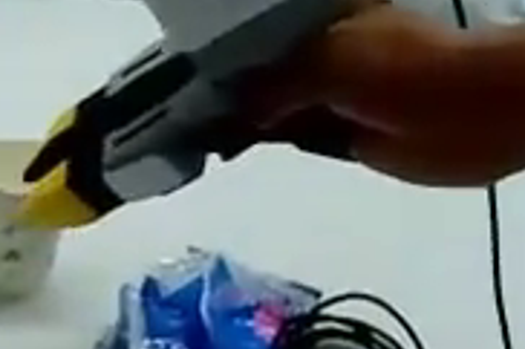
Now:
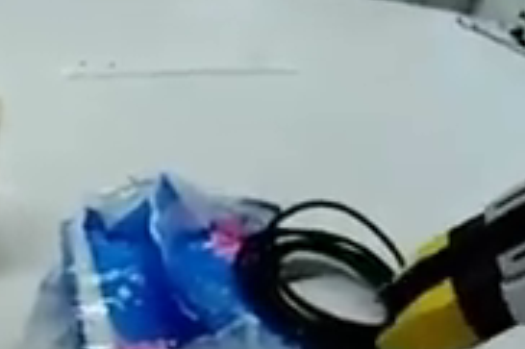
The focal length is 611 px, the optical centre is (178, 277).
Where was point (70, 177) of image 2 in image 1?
[132, 232]
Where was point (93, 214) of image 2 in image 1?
[151, 283]
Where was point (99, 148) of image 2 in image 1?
[162, 205]
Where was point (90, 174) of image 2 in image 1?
[151, 232]
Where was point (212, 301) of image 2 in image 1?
out of view
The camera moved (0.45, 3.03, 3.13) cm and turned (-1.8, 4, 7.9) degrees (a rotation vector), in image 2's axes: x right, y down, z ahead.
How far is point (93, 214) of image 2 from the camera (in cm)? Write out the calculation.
Same point in image 1: (151, 283)
Lens distortion: small
Corrected for the turn = (151, 283) rotated by (1.8, -4, -7.9) degrees = (108, 270)
Disparity in y = 270 - 214 = 56 px
Pixels from centre = 270 - 277 = -7 px
Depth = (focal length * move down - pixels from centre * move ahead) / disparity = (611 * 3.03 - (-7) * 3.13) / 56 = (1851.33 - (-21.91)) / 56 = 1873.24 / 56 = 33.5 cm
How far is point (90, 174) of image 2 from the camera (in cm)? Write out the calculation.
Same point in image 1: (151, 232)
Lens distortion: small
Corrected for the turn = (151, 232) rotated by (1.8, -4, -7.9) degrees = (101, 220)
Disparity in y = 220 - 174 = 46 px
Pixels from centre = 220 - 277 = -57 px
Depth = (focal length * move down - pixels from centre * move ahead) / disparity = (611 * 3.03 - (-57) * 3.13) / 46 = (1851.33 - (-178.41)) / 46 = 2029.74 / 46 = 44.1 cm
